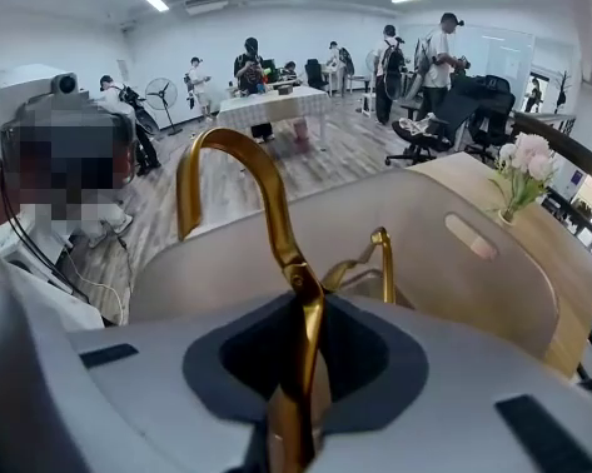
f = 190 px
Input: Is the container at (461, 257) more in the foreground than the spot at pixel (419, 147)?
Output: Yes.
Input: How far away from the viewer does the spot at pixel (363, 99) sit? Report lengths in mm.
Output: 3059 mm.
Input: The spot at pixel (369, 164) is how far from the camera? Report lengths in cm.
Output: 197.7 cm.
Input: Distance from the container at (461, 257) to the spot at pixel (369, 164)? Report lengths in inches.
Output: 81.8 in.
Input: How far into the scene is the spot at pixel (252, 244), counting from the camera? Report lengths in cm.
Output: 21.2 cm.
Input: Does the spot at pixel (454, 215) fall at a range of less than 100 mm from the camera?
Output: No.
